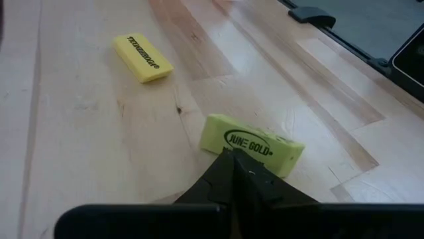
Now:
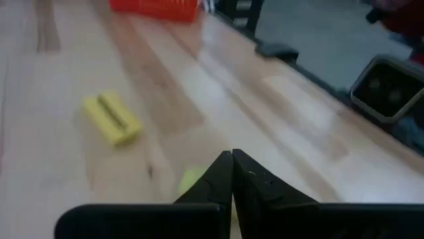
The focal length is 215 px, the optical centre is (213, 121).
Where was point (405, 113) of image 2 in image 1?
out of view
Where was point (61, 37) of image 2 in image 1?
out of view
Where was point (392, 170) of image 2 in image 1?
out of view
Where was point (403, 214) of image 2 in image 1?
on the gripper
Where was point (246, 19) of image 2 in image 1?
out of view
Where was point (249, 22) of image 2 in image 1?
out of view
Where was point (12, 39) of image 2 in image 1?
out of view
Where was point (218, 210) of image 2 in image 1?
on the gripper
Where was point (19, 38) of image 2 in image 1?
out of view
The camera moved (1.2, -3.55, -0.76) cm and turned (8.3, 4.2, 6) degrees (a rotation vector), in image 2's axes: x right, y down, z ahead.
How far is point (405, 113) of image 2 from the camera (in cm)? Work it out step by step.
Same point in image 1: out of view, so can't triangulate
Depth ≈ 18.1 cm
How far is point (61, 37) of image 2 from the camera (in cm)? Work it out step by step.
Same point in image 1: out of view, so can't triangulate
Depth ≈ 24.8 cm
